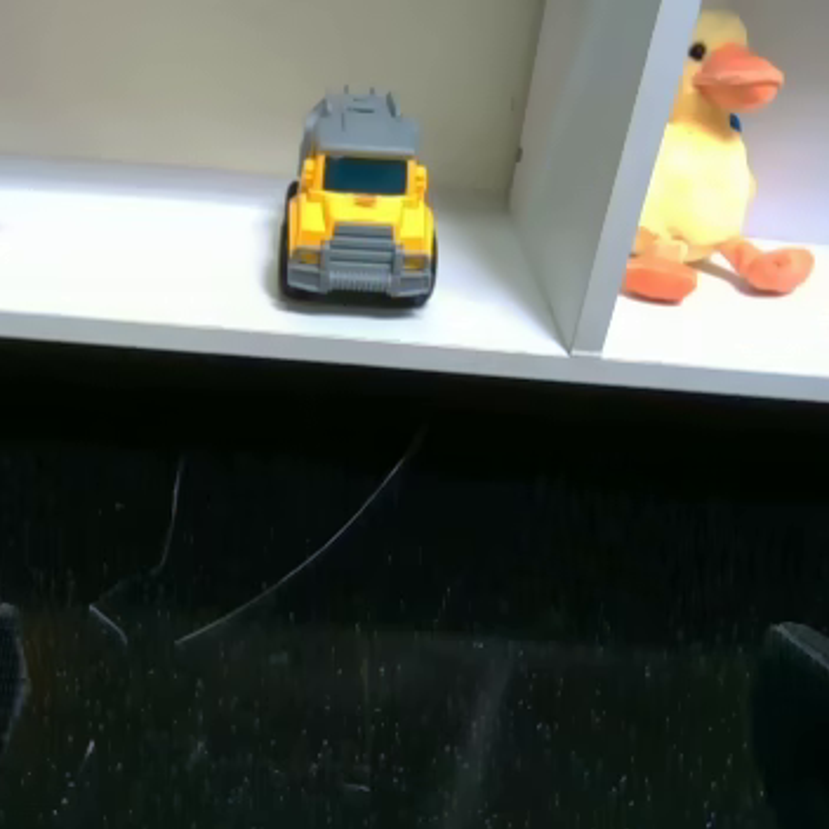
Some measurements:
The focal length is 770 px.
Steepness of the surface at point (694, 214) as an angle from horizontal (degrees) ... 73°
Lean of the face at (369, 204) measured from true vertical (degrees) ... 57°
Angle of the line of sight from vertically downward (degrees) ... 56°
